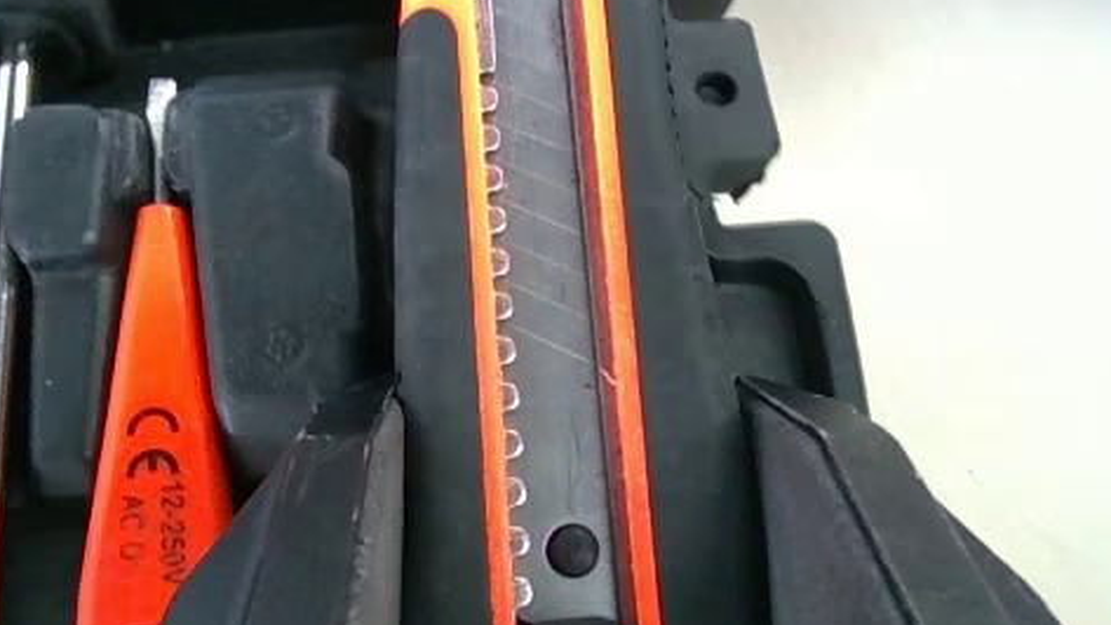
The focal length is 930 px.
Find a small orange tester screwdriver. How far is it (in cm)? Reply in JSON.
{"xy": [163, 508], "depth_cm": 9.9}
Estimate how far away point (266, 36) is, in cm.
13.2
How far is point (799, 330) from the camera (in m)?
0.11
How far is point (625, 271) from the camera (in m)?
0.09
